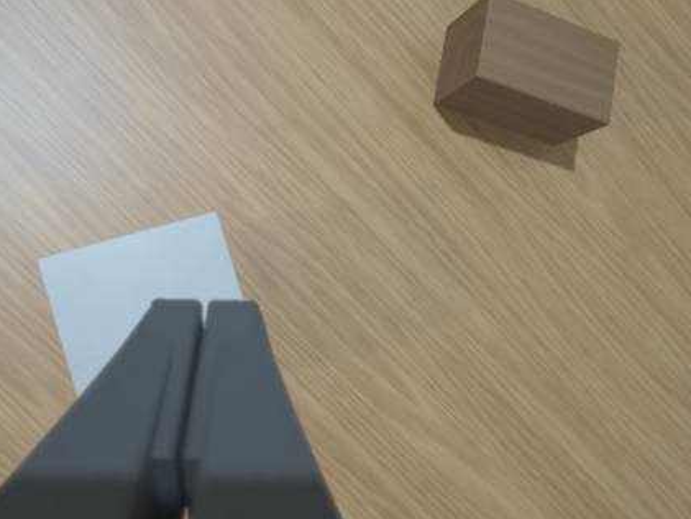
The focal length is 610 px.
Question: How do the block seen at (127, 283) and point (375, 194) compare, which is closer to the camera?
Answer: It looks like the block seen at (127, 283) is nearer.

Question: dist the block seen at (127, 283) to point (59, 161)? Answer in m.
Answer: It's about 0.084 m.

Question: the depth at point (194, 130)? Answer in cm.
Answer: Roughly 26.4 cm.

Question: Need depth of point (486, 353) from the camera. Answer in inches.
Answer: Maybe 12.2 in.

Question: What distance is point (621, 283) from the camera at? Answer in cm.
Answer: I'd say 34.8 cm.

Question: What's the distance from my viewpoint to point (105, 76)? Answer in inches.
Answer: Maybe 9.9 in.

